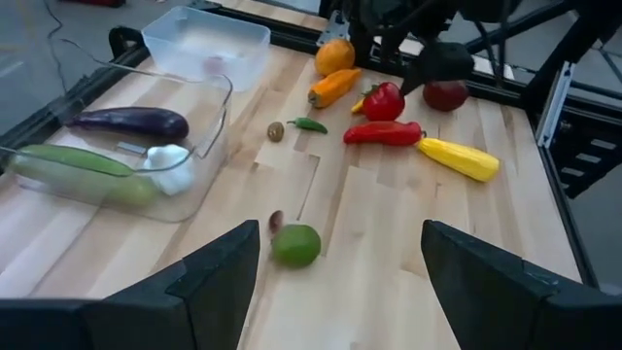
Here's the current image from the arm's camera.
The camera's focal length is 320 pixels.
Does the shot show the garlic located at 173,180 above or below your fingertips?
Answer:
Above.
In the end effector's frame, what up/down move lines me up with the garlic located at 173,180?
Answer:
Down by 7.3cm.
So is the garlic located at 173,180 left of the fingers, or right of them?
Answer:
Left.
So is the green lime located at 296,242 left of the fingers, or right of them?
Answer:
Left.
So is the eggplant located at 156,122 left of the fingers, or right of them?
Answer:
Left.
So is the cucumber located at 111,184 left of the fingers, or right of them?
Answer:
Left.
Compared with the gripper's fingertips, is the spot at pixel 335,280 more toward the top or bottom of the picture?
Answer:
Bottom.
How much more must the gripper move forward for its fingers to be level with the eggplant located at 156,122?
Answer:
Approx. 32.0cm.
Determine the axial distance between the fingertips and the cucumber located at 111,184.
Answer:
Approx. 22.3cm.
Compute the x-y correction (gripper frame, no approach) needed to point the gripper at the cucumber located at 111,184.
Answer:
Left by 23.3cm, down by 6.8cm.
